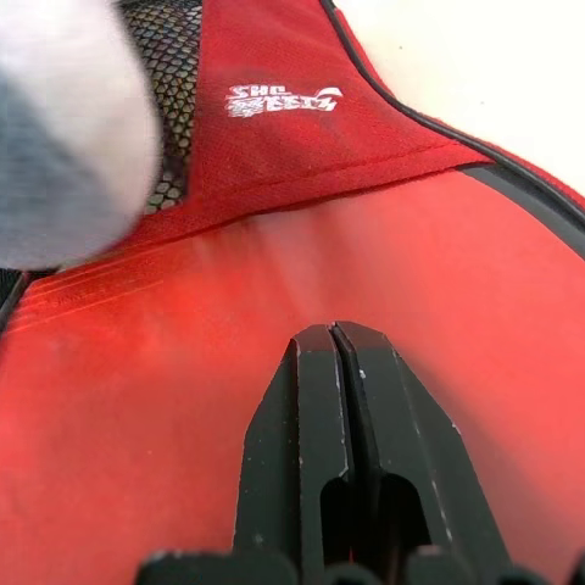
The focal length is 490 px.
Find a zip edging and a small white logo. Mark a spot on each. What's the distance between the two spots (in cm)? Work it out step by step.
Zip edging: at (573, 226), depth ≈ 11.5 cm
Small white logo: at (282, 100), depth ≈ 13.6 cm
Gap across the image ≈ 7.9 cm
Depth gap = 13.6 - 11.5 = 2.1 cm
Total distance = √(gap across the image² + depth gap²) = √(7.9² + 2.1²) = 8.2 cm
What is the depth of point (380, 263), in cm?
11.2
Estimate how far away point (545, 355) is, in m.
0.098
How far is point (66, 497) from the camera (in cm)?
9.0
